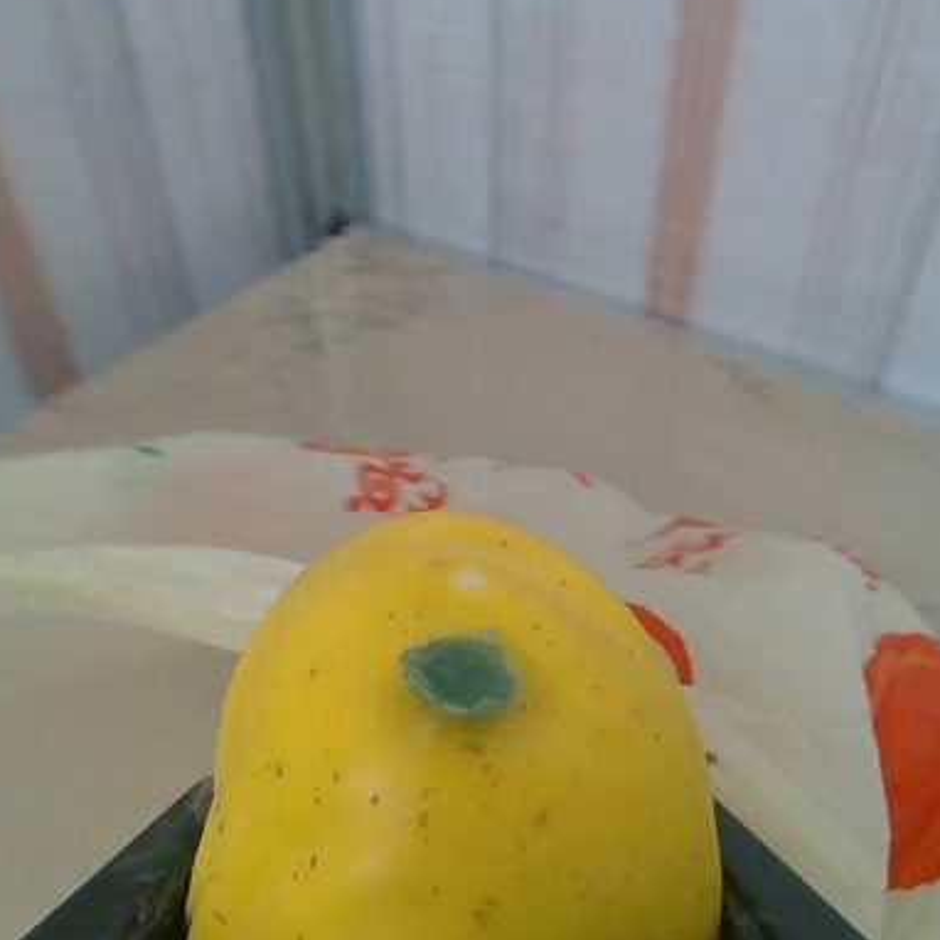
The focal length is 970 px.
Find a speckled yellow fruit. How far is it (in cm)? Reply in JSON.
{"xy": [451, 906], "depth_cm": 6.9}
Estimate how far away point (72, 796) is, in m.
0.345
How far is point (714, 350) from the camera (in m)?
0.602
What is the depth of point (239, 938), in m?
0.074
